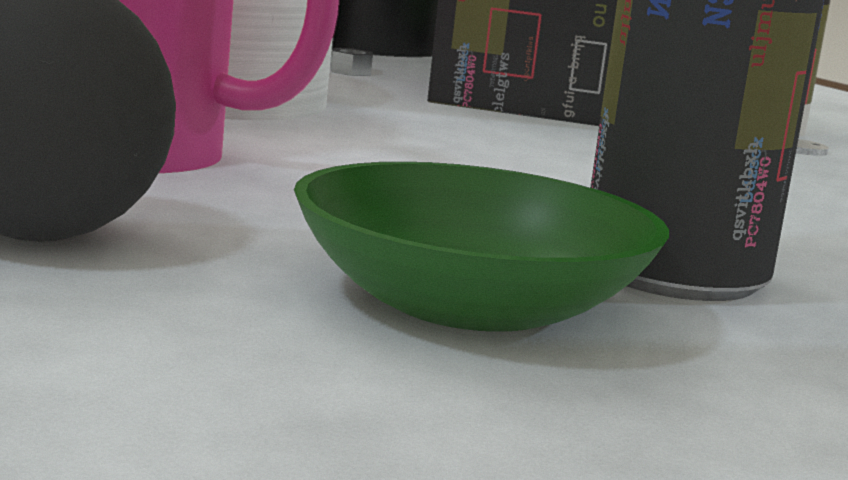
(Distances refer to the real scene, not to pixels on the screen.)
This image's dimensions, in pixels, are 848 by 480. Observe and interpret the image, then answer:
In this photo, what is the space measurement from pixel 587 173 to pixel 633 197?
0.482ft

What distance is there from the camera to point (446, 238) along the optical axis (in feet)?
1.216

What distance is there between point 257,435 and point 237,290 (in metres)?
0.084

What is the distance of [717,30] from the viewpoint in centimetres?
34.5

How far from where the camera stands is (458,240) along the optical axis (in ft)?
1.217

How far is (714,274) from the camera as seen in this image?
36.2 centimetres

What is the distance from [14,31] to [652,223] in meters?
0.158

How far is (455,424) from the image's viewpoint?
269 millimetres

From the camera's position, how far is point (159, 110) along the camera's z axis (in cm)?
33.9

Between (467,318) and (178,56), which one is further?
(178,56)

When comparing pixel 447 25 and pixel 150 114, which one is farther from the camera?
pixel 447 25

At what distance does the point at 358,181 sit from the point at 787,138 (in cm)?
11.2

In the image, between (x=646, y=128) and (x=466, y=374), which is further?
(x=646, y=128)

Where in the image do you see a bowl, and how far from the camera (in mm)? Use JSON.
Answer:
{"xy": [479, 226], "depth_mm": 374}

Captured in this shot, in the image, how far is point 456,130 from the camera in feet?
1.845

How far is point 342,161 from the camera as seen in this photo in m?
0.483

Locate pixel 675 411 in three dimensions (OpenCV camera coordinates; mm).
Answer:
(52, 36, 289)

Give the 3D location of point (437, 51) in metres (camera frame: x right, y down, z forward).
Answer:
(0.006, -0.083, 0.612)
